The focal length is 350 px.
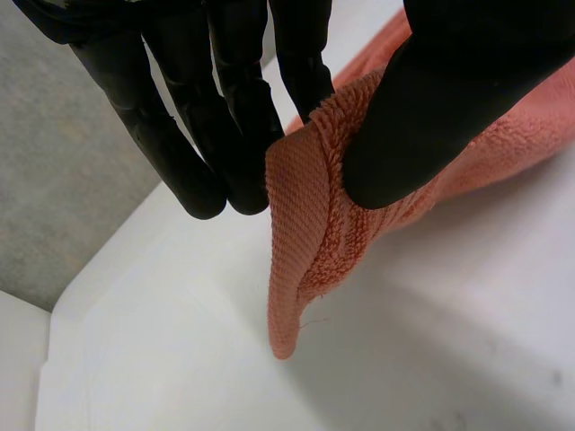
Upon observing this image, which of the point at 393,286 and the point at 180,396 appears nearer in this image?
the point at 393,286

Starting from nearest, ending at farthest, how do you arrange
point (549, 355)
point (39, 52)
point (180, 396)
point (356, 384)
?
point (549, 355) → point (356, 384) → point (180, 396) → point (39, 52)

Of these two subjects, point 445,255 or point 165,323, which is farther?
point 165,323

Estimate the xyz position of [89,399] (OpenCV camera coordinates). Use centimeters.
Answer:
(-18.6, 16.9, 32.6)

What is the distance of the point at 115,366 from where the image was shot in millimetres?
331

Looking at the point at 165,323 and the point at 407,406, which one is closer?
the point at 407,406

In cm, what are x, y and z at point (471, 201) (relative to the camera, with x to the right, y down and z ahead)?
(10.1, -0.9, 19.5)

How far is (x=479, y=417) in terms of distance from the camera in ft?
0.45

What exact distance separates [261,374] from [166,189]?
414 mm

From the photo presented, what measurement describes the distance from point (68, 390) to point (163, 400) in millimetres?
170

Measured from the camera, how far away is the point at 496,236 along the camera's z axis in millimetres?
173

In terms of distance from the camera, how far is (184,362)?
273mm

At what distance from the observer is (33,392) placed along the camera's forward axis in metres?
0.40

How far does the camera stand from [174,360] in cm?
28.3

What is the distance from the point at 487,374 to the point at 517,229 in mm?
70

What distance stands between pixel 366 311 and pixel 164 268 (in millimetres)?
269

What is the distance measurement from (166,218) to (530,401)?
442 millimetres

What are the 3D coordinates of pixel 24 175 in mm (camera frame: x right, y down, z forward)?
(-388, -63, 514)

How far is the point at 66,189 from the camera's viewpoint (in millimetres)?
547

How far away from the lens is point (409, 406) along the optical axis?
0.507ft

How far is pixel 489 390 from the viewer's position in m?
0.14

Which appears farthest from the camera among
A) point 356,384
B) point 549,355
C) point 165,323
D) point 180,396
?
point 165,323

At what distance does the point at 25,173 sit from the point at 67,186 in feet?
0.18
